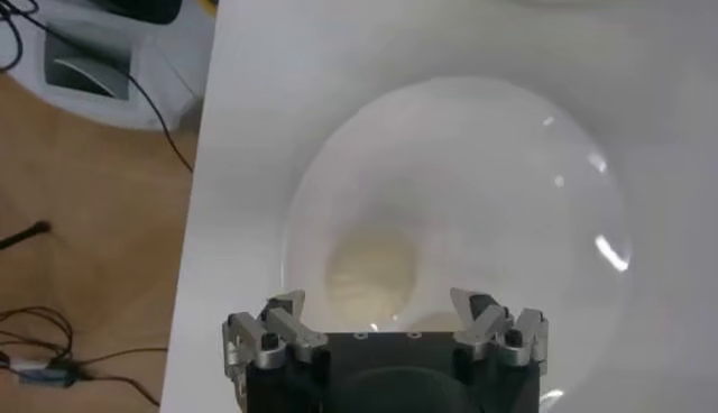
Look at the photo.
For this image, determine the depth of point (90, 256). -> 1024 mm.
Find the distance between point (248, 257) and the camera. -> 322 mm.
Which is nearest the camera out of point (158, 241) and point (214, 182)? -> Point (214, 182).
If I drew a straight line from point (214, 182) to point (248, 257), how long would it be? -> 71 mm.
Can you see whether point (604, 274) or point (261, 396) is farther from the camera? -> Point (604, 274).
